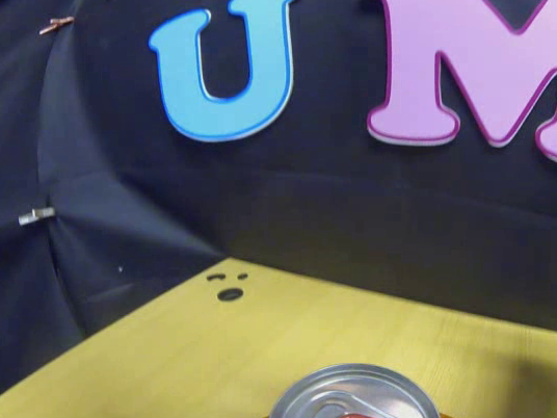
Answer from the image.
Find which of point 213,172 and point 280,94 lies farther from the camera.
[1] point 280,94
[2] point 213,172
2

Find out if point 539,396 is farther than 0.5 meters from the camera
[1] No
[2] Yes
1

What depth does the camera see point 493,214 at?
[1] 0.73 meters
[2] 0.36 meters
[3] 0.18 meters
2

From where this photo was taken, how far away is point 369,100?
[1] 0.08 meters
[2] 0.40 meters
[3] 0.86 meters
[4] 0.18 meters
2

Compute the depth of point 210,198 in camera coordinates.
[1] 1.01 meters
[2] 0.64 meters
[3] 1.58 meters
2

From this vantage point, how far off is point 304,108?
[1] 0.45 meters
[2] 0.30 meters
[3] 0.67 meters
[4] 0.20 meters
1

